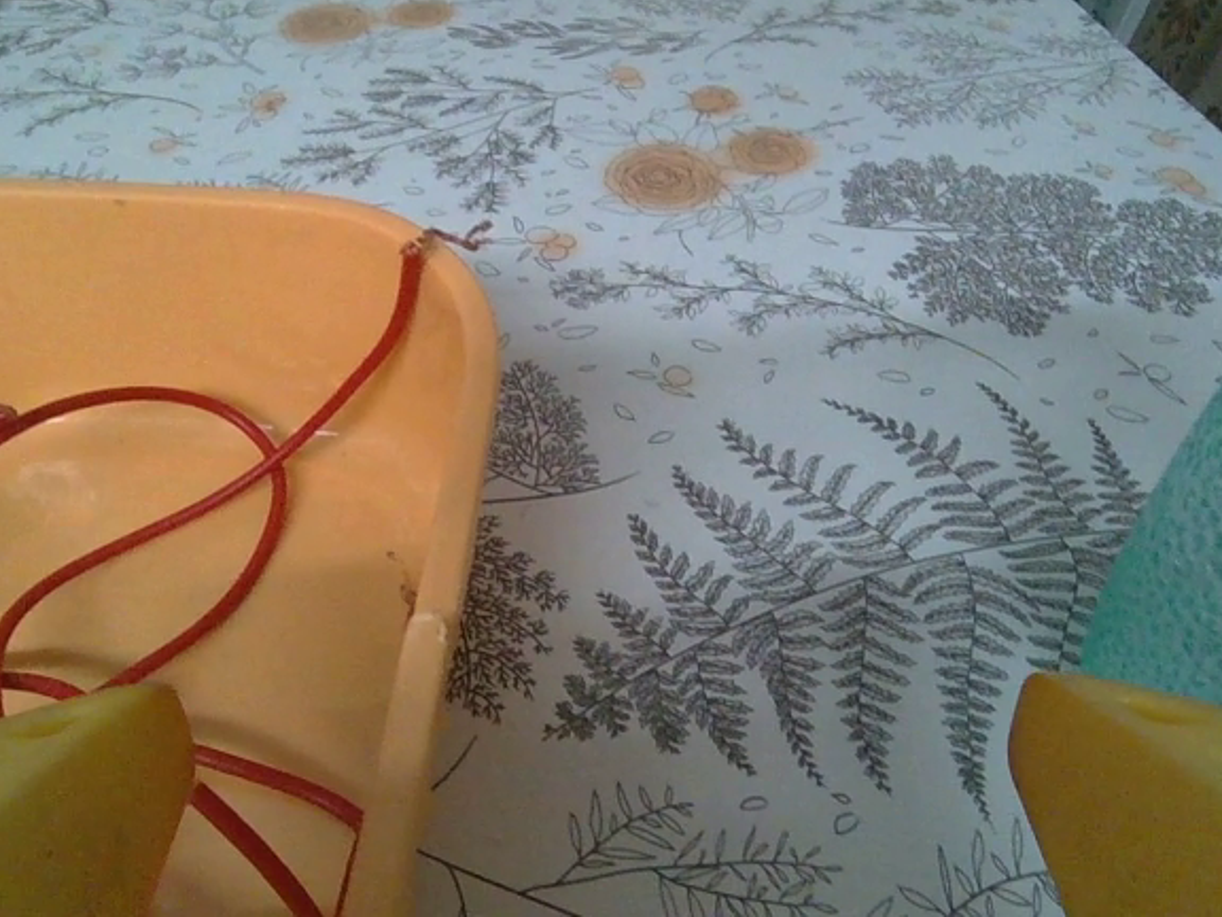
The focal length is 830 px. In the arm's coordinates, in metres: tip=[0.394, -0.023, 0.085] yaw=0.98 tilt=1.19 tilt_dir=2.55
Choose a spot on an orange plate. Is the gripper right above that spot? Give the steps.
Orange plate: pixel (49, 289)
Spot straight below the gripper: (601, 880)
Error right in the image ≈ -0.117 m
Error up in the image ≈ 0.103 m
Image right, in the arm's axes = (cos(yaw), sin(yaw)) = (cos(0.98), sin(0.98)) = (0.557, 0.830)
Image up, in the arm's axes = (-sin(yaw), cos(yaw)) = (-0.830, 0.557)
Move = error right × image right + error up × image up = -0.117 × (0.557, 0.830) + 0.103 × (-0.830, 0.557) = (-0.151, -0.040) m
Target = tip + move = (0.394, -0.023) + (-0.151, -0.040) = (0.243, -0.063) m
Distance to move = √((-0.151)² + (-0.040)²) = 0.156 m
Lined up (within 0.02 m)? 0.156 ≥ 0.02, so no
